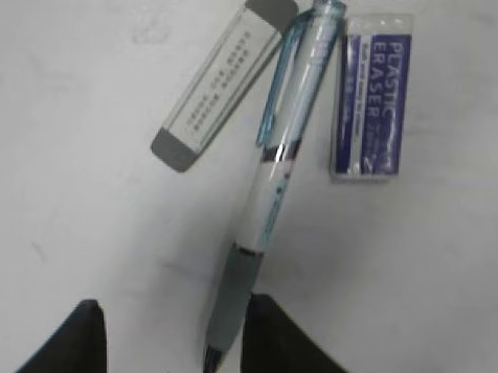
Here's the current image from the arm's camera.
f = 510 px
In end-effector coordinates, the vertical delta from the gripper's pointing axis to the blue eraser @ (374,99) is 4.4 centimetres up.
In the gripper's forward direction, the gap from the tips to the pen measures 6.6 centimetres.
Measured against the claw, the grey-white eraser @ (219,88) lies right.
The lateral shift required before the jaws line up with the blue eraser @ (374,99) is 6.3 centimetres right.
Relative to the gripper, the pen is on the right.
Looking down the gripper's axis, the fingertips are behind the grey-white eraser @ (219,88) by 6.8 centimetres.
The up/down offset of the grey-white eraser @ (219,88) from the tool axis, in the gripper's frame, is 4.7 centimetres up.
